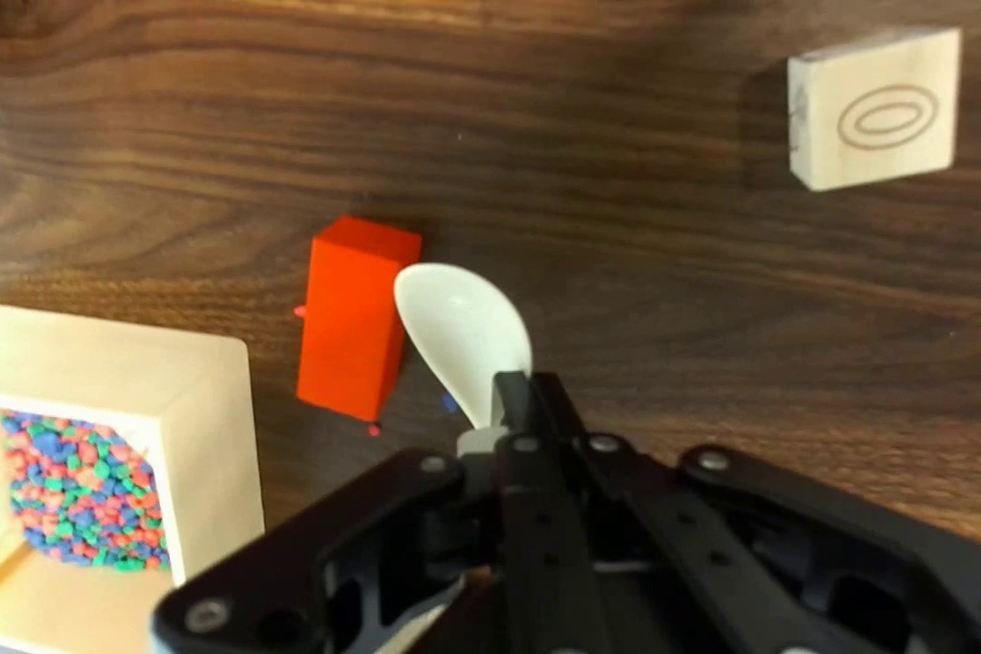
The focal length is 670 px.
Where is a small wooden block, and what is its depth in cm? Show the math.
Location: (882, 113)
Edges: (864, 39), (890, 179)
Size in pixels = √((890 − 864)² + (179 − 39)²) = 142 px
Real size ≈ 3.4 cm
Distance = focal length × real size / size in pixels = 670 × 3.4 / 142 = 16.0 cm
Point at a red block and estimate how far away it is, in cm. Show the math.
Location: (346, 327)
Edges: (330, 410), (374, 222)
Size in pixels = √((374 − 330)² + (410 − 222)²) = 193 px
Real size ≈ 6.4 cm
Distance = focal length × real size / size in pixels = 670 × 6.4 / 193 = 22.2 cm
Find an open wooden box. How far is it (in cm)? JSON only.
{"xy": [214, 445], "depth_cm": 24.5}
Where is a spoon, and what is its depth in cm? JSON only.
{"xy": [465, 327], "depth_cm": 18.0}
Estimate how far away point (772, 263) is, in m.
0.20
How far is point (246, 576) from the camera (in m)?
0.09
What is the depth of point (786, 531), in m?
0.11
